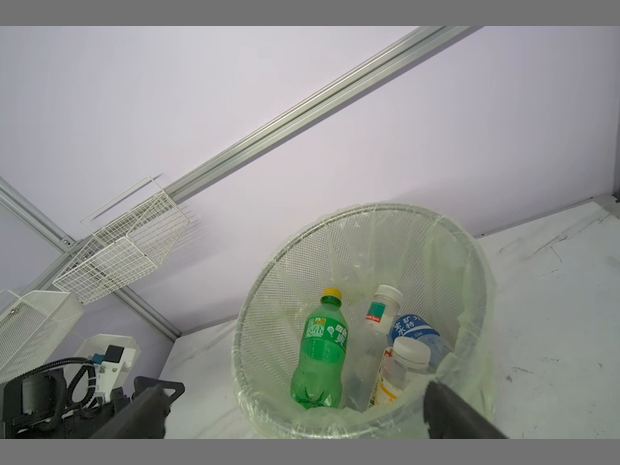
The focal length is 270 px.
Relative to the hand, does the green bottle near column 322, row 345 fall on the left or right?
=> right
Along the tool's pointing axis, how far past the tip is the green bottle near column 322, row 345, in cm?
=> approximately 20.0 cm
